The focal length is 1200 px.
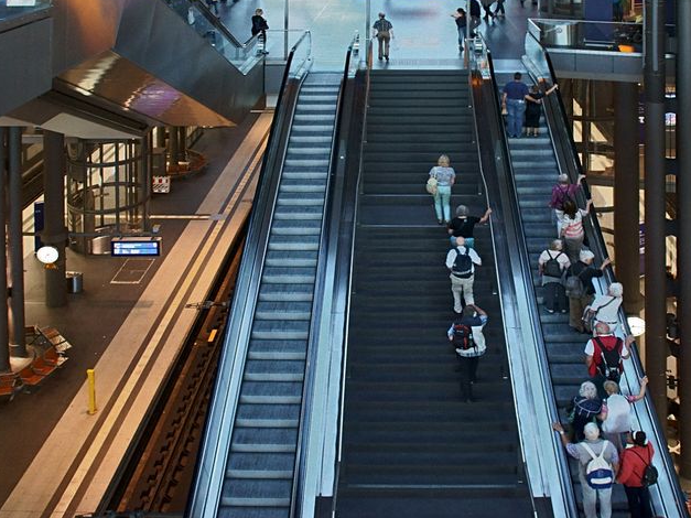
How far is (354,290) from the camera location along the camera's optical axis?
639 inches

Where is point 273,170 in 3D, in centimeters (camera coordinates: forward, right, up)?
(2002, -119, 148)

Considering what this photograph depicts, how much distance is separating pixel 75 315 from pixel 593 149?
635 inches

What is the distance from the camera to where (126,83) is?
19.4 m

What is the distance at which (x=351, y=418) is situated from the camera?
45.2 ft

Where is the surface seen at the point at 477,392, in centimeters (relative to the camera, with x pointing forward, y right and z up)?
(1405, 156, -158)

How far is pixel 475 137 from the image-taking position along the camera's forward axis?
20.5m

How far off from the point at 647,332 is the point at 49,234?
1320 centimetres

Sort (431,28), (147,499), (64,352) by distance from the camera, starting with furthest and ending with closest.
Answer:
(431,28) → (64,352) → (147,499)

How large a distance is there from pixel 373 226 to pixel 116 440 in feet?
19.9

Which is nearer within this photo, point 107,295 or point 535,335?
point 535,335

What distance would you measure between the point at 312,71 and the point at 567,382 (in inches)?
514

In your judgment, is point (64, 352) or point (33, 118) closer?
point (33, 118)

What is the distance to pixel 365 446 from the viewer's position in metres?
13.4

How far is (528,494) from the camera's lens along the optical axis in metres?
12.2

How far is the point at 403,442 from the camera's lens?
526 inches

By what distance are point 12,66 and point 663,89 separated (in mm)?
12905

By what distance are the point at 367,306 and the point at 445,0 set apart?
3117cm

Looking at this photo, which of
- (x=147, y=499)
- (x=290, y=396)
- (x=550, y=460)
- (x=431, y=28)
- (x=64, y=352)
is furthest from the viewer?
(x=431, y=28)

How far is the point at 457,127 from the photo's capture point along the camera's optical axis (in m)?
21.5

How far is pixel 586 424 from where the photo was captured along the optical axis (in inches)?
460

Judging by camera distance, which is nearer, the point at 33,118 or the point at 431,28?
the point at 33,118

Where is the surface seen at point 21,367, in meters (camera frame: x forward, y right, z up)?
(23.64, -6.27, -2.10)
